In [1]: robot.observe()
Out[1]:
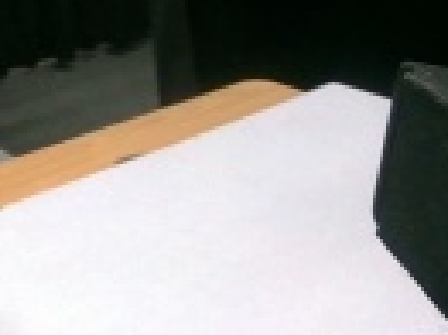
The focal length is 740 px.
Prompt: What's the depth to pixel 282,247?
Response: Approx. 50.3 centimetres

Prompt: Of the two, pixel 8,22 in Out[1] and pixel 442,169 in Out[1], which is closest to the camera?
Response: Pixel 442,169 in Out[1]

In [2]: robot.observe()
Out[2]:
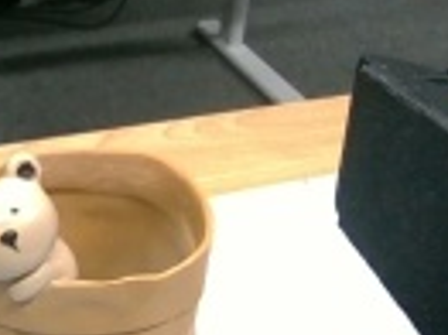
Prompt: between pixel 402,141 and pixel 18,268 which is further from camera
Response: Pixel 18,268

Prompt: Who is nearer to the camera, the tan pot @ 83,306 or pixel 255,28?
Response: The tan pot @ 83,306

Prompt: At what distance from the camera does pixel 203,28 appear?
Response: Approx. 200.8 centimetres

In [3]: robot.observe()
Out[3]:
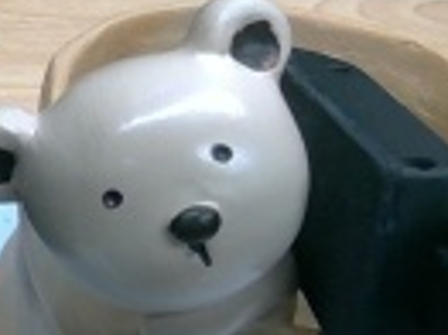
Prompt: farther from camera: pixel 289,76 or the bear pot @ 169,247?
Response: Pixel 289,76

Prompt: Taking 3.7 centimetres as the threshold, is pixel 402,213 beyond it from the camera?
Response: Yes

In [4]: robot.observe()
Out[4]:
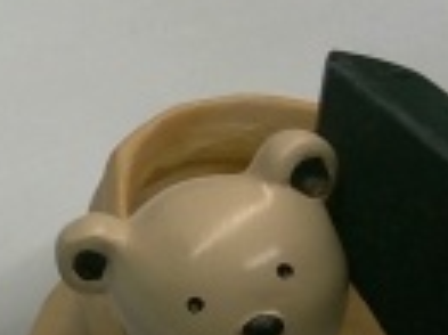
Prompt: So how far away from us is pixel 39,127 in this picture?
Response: Approx. 23.9 centimetres

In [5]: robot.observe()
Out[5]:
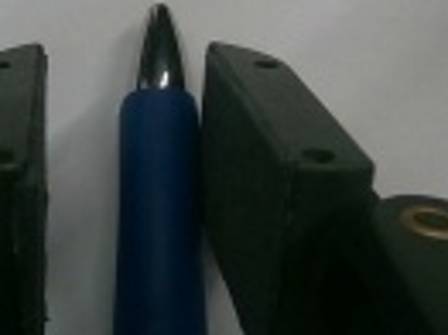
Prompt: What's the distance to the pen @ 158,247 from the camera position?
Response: Approx. 9.3 centimetres

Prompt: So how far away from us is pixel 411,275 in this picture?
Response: Approx. 6.8 centimetres

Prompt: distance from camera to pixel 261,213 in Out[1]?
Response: Approx. 54.1 centimetres

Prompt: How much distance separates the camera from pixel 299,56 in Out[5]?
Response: Approx. 12.4 centimetres

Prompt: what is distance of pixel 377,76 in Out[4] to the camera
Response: Approx. 9.5 centimetres

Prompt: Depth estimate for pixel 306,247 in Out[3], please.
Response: Approx. 9.5 centimetres

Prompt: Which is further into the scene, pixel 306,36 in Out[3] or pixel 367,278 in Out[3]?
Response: Pixel 306,36 in Out[3]

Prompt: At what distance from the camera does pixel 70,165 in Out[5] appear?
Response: Approx. 11.0 centimetres

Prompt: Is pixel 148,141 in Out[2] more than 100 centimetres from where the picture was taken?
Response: No

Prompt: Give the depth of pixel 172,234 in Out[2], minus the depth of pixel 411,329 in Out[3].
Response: 16.5 centimetres

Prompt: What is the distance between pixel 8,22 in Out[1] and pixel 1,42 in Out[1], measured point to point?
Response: Approx. 7.5 centimetres

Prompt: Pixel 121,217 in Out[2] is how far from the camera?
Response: Approx. 25.9 centimetres

